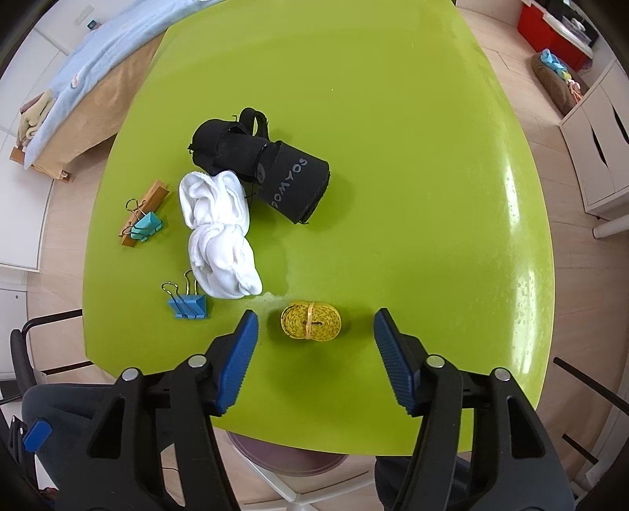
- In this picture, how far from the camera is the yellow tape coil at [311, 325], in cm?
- 11.6 cm
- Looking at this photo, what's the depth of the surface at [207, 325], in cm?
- 13.9 cm
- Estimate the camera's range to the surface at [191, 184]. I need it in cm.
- 11.4 cm
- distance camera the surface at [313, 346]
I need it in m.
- 0.127 m
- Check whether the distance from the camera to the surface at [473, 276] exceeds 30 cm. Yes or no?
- no
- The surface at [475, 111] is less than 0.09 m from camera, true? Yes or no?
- no
